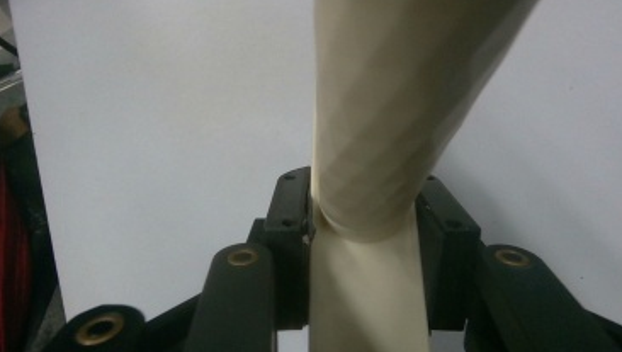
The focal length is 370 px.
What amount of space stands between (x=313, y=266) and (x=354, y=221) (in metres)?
0.01

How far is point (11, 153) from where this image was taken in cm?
36.3

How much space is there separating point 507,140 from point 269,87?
16.1 cm

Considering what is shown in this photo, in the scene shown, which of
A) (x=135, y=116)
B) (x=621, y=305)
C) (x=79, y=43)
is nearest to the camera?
(x=621, y=305)

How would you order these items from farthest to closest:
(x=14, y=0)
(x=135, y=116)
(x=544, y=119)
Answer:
(x=14, y=0)
(x=135, y=116)
(x=544, y=119)

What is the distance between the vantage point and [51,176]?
0.875 ft

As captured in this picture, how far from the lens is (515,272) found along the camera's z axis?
0.219ft

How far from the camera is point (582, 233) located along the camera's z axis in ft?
0.63

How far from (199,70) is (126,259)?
146 millimetres

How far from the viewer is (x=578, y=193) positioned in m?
0.20

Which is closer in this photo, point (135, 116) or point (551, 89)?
point (551, 89)

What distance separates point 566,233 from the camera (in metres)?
0.19

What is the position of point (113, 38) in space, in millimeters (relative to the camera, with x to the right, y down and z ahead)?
(-169, -117, 317)

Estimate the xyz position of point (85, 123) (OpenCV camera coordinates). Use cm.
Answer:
(-17.0, -4.0, 28.2)

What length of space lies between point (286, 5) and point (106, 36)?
15.8 centimetres

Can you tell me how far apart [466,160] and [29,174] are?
384 millimetres

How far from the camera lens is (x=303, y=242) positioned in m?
0.08

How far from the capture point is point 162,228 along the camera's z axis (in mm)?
234

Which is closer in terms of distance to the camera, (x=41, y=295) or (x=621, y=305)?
(x=621, y=305)

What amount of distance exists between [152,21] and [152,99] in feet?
0.28

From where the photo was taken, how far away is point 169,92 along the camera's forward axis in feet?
0.92

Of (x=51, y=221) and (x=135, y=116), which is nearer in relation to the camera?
(x=51, y=221)

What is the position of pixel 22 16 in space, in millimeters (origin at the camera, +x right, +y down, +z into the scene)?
(-271, -150, 352)
